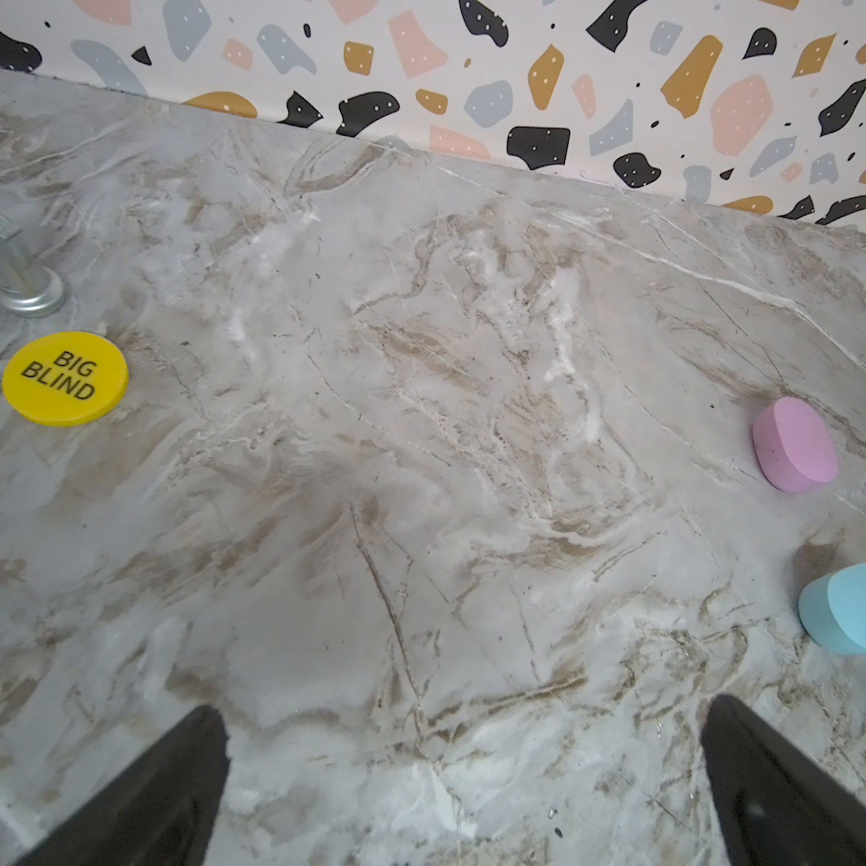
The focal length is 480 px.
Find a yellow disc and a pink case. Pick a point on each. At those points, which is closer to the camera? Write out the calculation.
Yellow disc: pixel (64, 380), depth ~ 23.5 cm
Pink case: pixel (796, 449), depth ~ 30.4 cm
Comparison: 23.5 < 30.4
Answer: yellow disc
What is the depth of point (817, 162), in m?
0.47
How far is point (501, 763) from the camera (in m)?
0.21
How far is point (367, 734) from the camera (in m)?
0.20
